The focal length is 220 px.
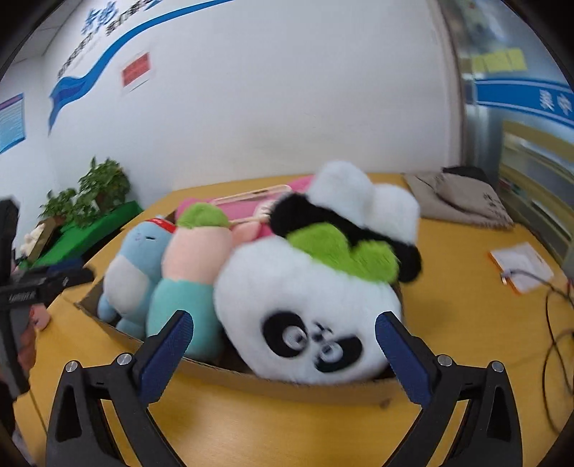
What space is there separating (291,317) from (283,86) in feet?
2.75

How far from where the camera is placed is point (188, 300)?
0.641 feet

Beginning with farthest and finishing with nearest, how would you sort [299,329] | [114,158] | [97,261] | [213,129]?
[114,158], [213,129], [97,261], [299,329]

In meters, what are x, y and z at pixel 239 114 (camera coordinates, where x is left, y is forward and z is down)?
(0.184, 0.761, -0.540)

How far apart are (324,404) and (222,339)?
12.7 cm

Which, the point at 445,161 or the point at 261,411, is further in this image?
the point at 445,161

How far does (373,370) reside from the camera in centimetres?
13.6

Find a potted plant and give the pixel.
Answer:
[97, 191]

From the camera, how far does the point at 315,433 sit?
0.517 ft

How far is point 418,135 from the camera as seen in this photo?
653 millimetres

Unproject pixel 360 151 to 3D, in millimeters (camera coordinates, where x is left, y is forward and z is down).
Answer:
(-293, 757, -369)

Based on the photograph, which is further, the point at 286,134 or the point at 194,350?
the point at 286,134

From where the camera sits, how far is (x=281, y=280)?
14.4 cm

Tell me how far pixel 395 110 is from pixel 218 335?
878 mm

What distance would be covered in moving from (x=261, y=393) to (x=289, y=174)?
822 mm

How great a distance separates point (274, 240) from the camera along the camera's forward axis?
169 millimetres

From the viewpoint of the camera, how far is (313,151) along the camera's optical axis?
0.80 meters

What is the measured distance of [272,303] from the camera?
142 millimetres
